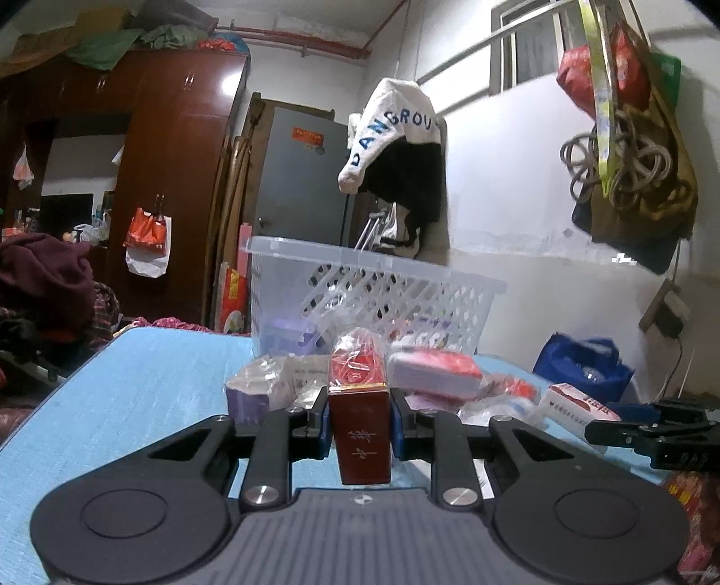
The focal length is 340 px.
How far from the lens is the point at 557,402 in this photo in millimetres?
224

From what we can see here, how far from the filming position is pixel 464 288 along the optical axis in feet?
1.101

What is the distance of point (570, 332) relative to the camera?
800 mm

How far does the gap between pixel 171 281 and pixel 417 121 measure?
1916 millimetres

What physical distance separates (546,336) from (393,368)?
82.9 centimetres

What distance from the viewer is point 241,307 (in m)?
2.580

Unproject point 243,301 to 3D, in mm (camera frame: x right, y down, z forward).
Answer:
(-933, -138, 2592)

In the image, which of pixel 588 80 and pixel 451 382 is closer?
pixel 451 382

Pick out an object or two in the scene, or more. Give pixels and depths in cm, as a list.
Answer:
- dark red box [360, 432]: 11.9 cm
- grey door [301, 175]: 260.8 cm
- blue worktop [135, 387]: 22.8 cm

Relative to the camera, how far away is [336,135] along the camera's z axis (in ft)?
8.604

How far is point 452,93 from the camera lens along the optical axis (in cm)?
135.4

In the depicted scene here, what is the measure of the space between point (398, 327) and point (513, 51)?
1.577 m

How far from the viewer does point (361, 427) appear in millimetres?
119

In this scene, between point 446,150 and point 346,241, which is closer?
point 446,150

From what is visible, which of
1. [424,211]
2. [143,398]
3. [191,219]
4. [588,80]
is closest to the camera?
[143,398]

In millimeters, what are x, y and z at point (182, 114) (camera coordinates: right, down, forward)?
(-1296, -1493, 1864)

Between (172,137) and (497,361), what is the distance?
250.9 cm

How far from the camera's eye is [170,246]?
6.840 ft
